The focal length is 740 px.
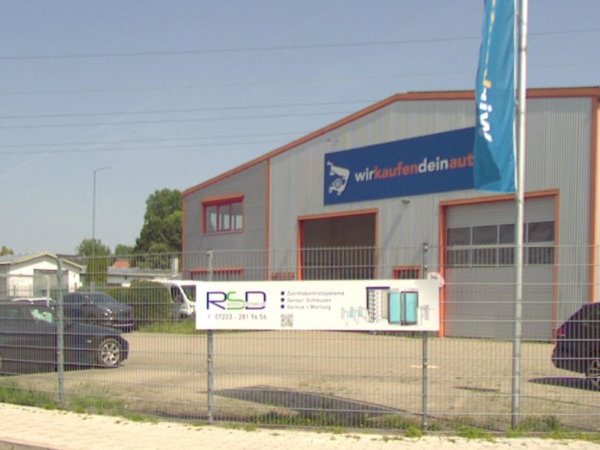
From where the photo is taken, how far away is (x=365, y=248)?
37.8m

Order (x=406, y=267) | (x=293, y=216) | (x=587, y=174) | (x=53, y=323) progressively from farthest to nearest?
(x=293, y=216), (x=406, y=267), (x=587, y=174), (x=53, y=323)

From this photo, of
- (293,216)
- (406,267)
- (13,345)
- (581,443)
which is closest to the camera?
(581,443)

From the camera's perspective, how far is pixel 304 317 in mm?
8463

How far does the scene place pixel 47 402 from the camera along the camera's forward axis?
9.94 m

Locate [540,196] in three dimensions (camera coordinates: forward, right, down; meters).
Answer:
(24.42, 7.43, -0.81)

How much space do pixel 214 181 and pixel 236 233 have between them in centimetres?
292

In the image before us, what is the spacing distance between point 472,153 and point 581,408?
54.6 ft

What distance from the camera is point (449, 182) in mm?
26670

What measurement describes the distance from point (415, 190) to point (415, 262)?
2.50 m

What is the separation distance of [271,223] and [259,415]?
23418mm

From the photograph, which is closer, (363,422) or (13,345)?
(363,422)

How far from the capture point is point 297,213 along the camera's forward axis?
3154 cm

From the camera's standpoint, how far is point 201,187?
3599 centimetres

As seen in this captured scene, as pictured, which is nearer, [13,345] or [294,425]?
[294,425]

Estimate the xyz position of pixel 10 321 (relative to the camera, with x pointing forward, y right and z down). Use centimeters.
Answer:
(1049, -430, 137)

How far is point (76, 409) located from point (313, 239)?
2575 centimetres

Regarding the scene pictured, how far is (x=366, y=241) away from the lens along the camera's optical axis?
124ft

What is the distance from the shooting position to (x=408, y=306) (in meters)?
8.29

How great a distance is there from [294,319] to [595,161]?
17468mm

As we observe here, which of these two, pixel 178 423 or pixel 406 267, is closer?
pixel 178 423

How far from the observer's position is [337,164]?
30.3m

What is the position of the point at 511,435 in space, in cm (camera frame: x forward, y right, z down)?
(816, 227, 223)
